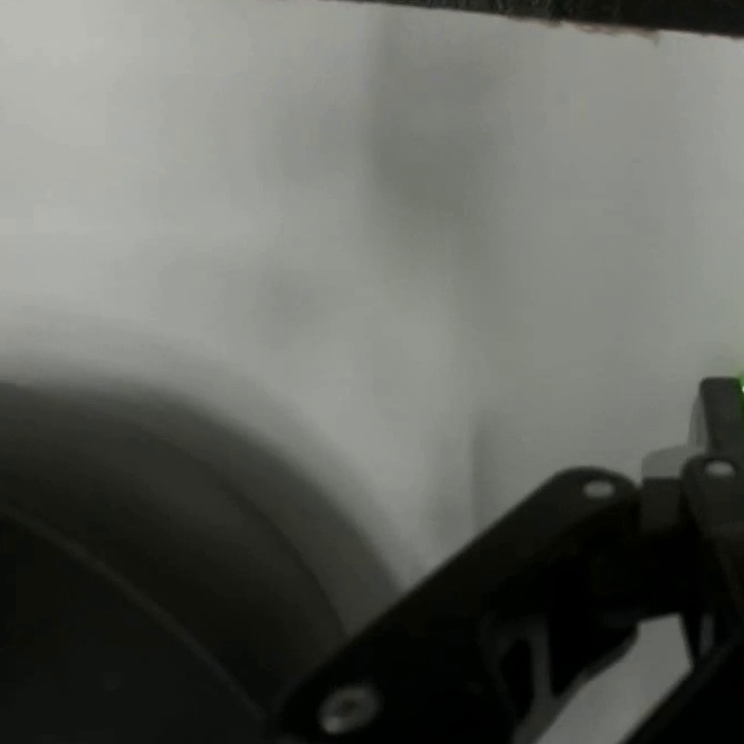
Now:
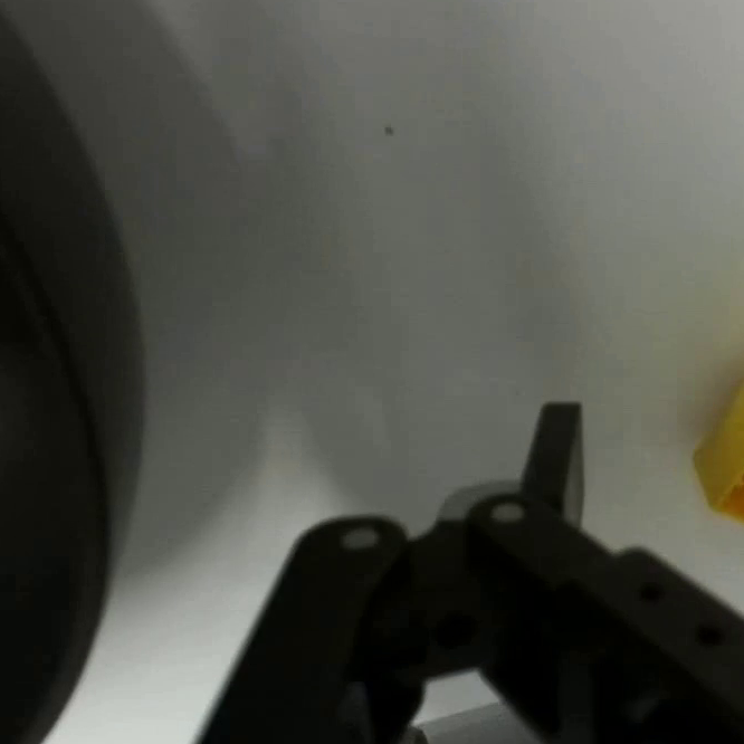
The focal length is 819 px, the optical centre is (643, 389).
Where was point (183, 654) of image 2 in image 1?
out of view
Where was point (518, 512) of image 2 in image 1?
on the gripper
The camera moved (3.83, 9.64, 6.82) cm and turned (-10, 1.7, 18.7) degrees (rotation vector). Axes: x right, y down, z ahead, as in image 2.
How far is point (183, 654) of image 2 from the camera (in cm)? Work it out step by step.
Match in image 1: out of view, so can't triangulate
Depth ≈ 18.8 cm
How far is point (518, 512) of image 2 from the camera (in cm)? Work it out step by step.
Match in image 1: it moves with the camera, so can't triangulate
Depth ≈ 11.5 cm
